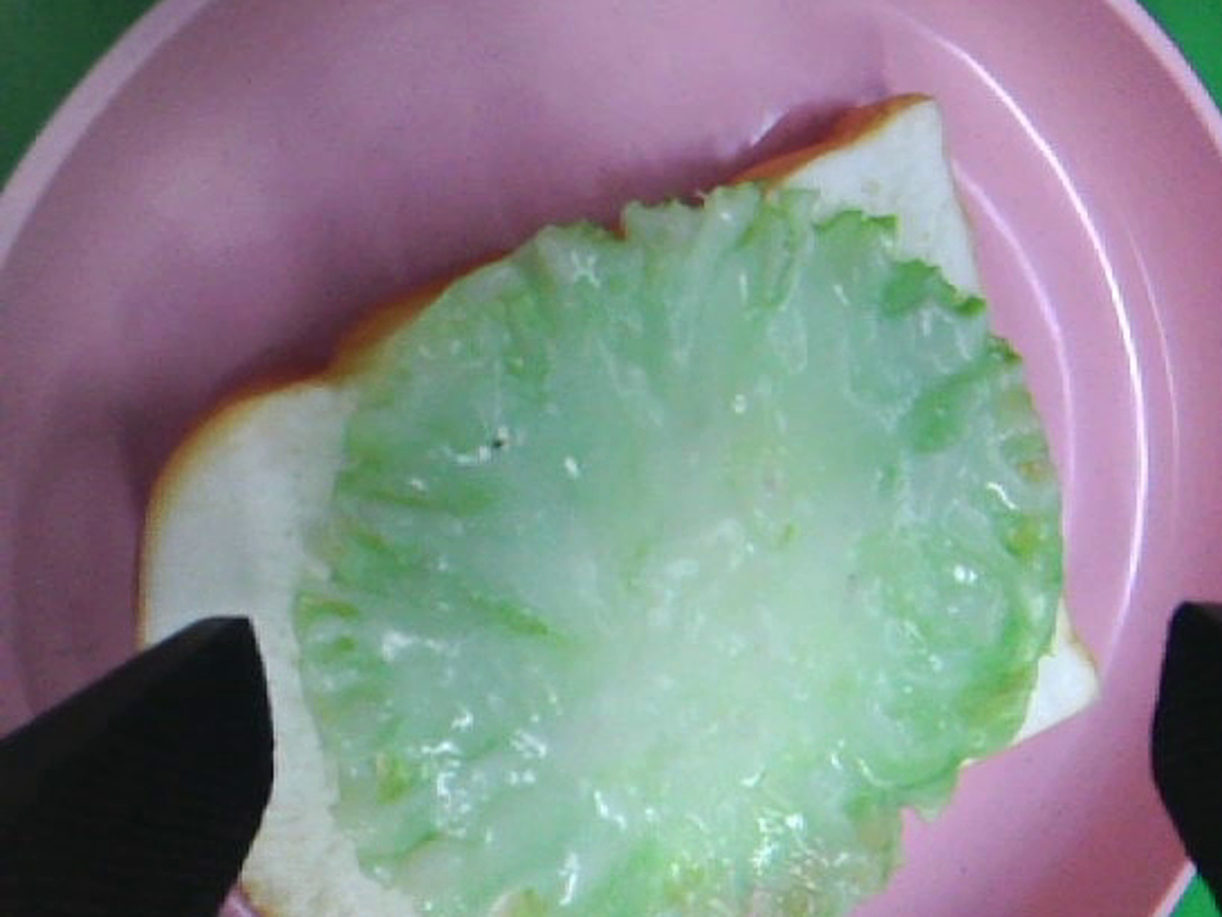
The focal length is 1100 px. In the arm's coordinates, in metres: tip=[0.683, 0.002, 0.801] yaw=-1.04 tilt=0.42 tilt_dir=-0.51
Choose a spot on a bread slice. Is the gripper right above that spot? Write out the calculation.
Bread slice: at (241, 492)
Going straight down, the gripper lands at: (616, 586)
Offset right in the image ≈ -0.048 m
Offset up in the image ≈ 0.015 m
Image right, in the arm's axes = (cos(yaw), sin(yaw)) = (cos(-1.04), sin(-1.04)) = (0.506, -0.862)
Image up, in the arm's axes = (-sin(yaw), cos(yaw)) = (0.862, 0.506)
Move = offset right * image right + offset up * image up = -0.048 * (0.506, -0.862) + 0.015 * (0.862, 0.506) = (-0.011, 0.049) m
Goal = tip + move = (0.683, 0.002) + (-0.011, 0.049) = (0.672, 0.051) m
Length of the move = sqrt((-0.011)^2 + 0.049^2) = 0.050 m
Lined up (within 0.02 m)? 0.050 >= 0.02, so no
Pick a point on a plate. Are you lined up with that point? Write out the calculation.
Plate: at (371, 97)
Going straight down, the gripper lands at: (616, 586)
Offset right in the image ≈ -0.029 m
Offset up in the image ≈ 0.066 m
Image right, in the arm's axes = (cos(yaw), sin(yaw)) = (cos(-1.04), sin(-1.04)) = (0.506, -0.862)
Image up, in the arm's axes = (-sin(yaw), cos(yaw)) = (0.862, 0.506)
Move = offset right * image right + offset up * image up = -0.029 * (0.506, -0.862) + 0.066 * (0.862, 0.506) = (0.042, 0.058) m
Goal = tip + move = (0.683, 0.002) + (0.042, 0.058) = (0.725, 0.060) m
Length of the move = sqrt(0.042^2 + 0.058^2) = 0.072 m
Lined up (within 0.02 m)? 0.072 >= 0.02, so no
